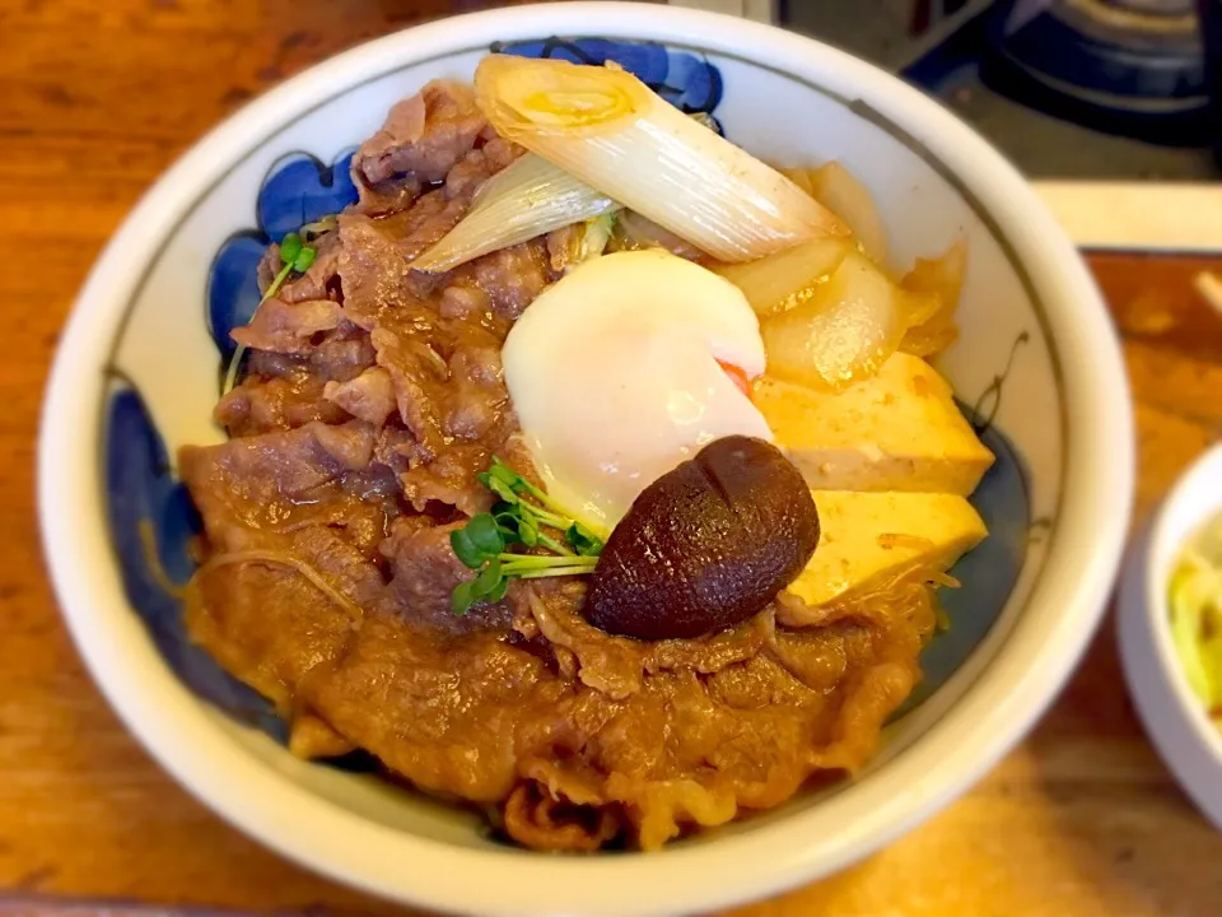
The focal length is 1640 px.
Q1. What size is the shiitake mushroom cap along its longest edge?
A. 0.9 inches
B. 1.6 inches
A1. B.

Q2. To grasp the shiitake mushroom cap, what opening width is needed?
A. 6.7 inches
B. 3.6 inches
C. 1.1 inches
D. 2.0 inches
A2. C.

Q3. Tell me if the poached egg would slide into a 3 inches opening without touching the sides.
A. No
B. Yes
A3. B.

